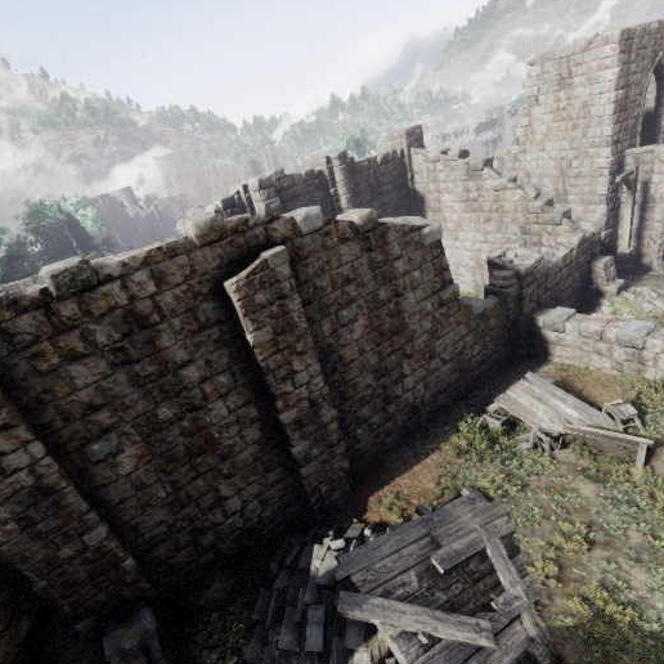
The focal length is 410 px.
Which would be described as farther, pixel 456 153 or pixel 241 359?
pixel 456 153

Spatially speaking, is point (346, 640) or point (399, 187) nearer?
point (346, 640)

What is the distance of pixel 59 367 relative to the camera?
22.0 ft

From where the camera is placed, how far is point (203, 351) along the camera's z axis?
8035 millimetres

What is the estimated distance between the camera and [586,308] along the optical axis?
1691 cm

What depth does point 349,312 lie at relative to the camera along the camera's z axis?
9.93m

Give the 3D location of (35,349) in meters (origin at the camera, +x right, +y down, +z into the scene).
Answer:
(-4.53, 0.29, 6.49)

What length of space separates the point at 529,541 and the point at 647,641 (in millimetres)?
2392

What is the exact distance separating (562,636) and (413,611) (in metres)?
2.60

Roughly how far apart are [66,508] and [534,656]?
8.09 m

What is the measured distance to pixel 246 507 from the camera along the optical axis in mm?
9424

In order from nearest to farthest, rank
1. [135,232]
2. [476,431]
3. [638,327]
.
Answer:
[476,431]
[638,327]
[135,232]

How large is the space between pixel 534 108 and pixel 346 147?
216 feet

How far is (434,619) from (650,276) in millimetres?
19585

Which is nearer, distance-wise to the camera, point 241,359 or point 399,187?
point 241,359

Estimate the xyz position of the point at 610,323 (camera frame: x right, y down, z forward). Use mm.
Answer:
(8559, -241, 12362)

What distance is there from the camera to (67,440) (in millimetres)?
7002

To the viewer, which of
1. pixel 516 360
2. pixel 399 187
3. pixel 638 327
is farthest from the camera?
pixel 399 187

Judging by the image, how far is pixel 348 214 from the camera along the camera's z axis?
32.1 ft

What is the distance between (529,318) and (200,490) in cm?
1173

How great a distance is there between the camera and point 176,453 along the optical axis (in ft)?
26.7

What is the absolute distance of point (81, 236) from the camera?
48.8 meters

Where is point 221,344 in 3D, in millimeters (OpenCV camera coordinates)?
(-2158, 261, 8218)
